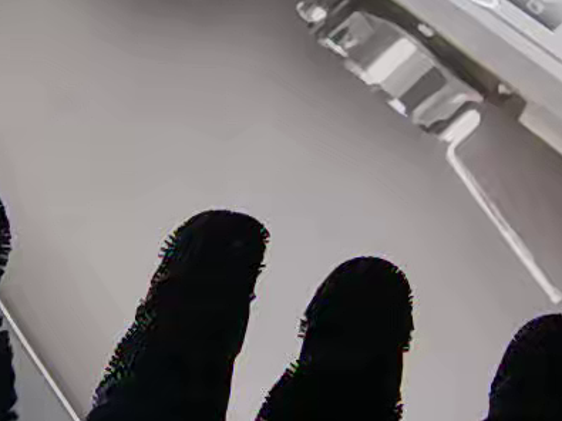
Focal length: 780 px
Along the viewing direction, how far away is the surface at (248,0), in inches? Just the number.
Answer: 21.8
Checking: how far is the surface at (33,288) from my camera right now, in inches? Just the number.
Answer: 21.4
Is the separation between the surface at (549,258) and the camera under 10in? Answer yes or no.
Answer: No.
How far into the scene is the surface at (337,177), counting from the camera, in inches? Just the number.
Answer: 19.9
